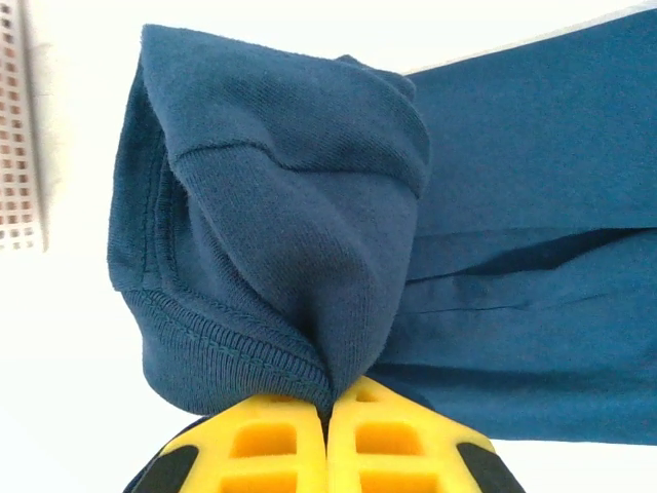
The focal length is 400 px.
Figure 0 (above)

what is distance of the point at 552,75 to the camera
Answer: 209 mm
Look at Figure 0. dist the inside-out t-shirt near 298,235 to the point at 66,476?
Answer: 433 mm
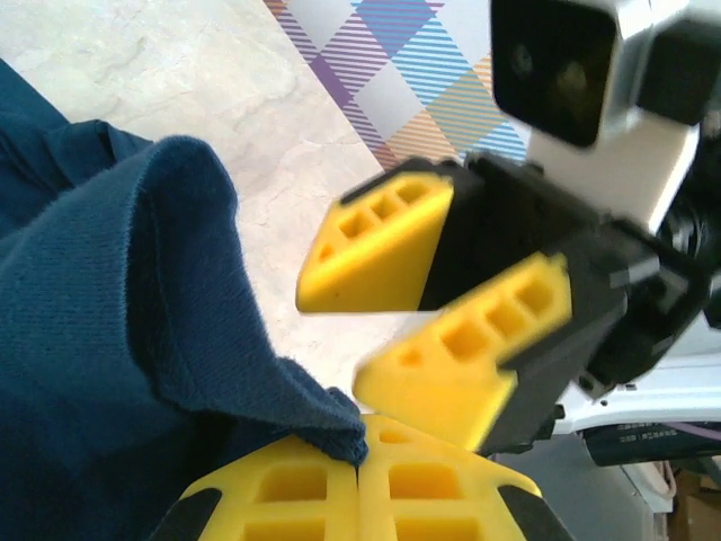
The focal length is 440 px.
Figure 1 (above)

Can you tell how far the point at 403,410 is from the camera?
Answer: 112 mm
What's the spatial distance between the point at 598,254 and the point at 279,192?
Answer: 418 mm
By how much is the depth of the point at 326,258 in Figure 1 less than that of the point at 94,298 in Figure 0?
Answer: 196 mm
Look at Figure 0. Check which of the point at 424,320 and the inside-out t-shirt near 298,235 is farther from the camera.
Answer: the point at 424,320
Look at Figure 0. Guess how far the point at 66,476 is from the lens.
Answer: 374 mm
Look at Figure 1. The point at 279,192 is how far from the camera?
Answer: 500 mm
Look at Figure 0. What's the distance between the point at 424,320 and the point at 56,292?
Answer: 312 mm
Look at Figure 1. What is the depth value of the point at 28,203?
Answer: 312 mm
